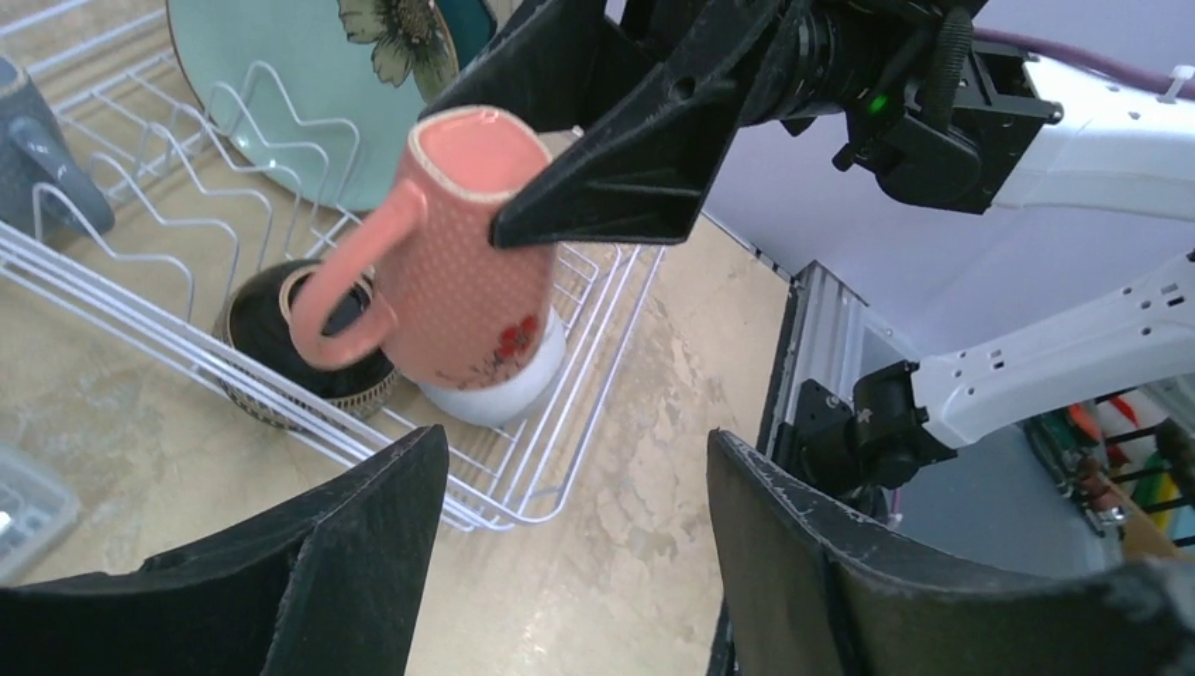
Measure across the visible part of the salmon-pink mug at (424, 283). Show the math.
Physical size ≈ 10.7 cm
Edges: (410, 378), (452, 109)
Size in pixels = √((452 − 410)² + (378 − 109)²) = 272 px
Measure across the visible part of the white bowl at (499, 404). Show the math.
Physical size ≈ 9.1 cm
Edges: (450, 413), (565, 348)
Size in pixels = √((565 − 450)² + (413 − 348)²) = 132 px
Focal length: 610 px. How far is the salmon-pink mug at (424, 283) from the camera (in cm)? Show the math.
Distance = focal length × physical size / size in pixels = 610 × 10.7 / 272 = 24.0 cm
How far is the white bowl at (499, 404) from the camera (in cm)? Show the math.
Distance = focal length × physical size / size in pixels = 610 × 9.1 / 132 = 42.1 cm
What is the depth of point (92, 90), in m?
0.42
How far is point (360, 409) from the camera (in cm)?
36.7
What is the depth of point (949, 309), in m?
0.77
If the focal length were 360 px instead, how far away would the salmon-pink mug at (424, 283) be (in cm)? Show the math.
Distance = focal length × physical size / size in pixels = 360 × 10.7 / 272 = 14.2 cm
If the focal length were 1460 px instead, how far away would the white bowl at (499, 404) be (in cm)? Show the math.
Distance = focal length × physical size / size in pixels = 1460 × 9.1 / 132 = 100.7 cm
